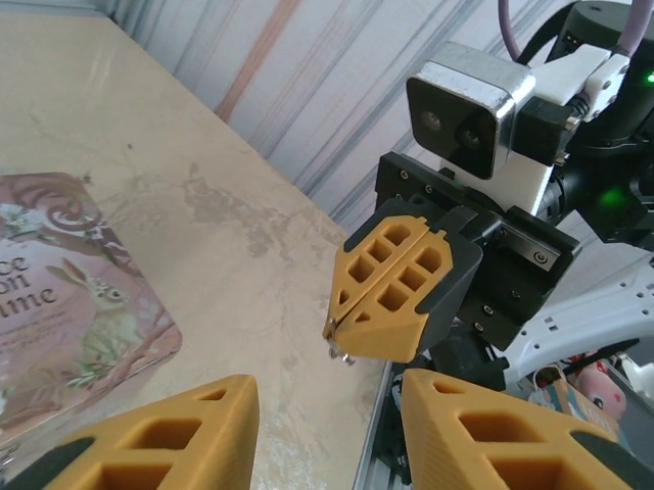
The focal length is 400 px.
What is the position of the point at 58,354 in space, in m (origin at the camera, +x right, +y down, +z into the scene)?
(-0.160, 0.068, 0.239)

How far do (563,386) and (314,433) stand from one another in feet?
1.698

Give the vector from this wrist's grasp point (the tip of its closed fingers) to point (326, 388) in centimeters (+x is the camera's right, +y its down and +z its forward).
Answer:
(0.3, 13.7, 37.2)

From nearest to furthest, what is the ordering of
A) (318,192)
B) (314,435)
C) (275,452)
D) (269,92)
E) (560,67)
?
(560,67) < (275,452) < (314,435) < (269,92) < (318,192)

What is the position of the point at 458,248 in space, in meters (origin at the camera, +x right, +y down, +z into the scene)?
(0.058, 0.003, 0.169)

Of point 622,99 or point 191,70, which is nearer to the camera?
point 622,99

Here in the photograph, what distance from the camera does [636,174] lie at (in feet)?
0.741

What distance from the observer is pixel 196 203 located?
52.7 cm

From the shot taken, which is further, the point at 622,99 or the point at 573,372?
the point at 573,372

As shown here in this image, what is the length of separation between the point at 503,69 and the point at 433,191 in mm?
66

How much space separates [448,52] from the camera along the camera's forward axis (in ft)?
0.497

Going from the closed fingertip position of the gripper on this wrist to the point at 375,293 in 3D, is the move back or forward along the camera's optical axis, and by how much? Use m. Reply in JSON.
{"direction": "forward", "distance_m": 0.074}

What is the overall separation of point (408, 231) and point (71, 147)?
0.442 metres

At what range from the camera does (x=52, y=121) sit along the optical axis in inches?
18.21

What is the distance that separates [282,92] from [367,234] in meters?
0.606

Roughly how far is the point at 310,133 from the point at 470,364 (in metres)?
0.490

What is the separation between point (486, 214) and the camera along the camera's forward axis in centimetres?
17.8

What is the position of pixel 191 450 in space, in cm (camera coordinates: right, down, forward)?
(-2.0, 3.2, 6.0)

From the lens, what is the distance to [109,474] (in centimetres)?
5.9

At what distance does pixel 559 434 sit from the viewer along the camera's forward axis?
6.2cm

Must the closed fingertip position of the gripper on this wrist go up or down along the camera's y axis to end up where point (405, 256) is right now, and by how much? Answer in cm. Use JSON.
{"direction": "up", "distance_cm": 2.8}

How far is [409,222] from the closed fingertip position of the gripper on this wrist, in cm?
10.6

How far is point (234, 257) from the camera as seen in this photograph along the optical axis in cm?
50.9

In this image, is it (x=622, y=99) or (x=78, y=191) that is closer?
(x=622, y=99)

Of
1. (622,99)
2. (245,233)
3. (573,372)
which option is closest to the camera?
(622,99)

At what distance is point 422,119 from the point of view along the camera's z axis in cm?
16.7

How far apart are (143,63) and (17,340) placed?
573 millimetres
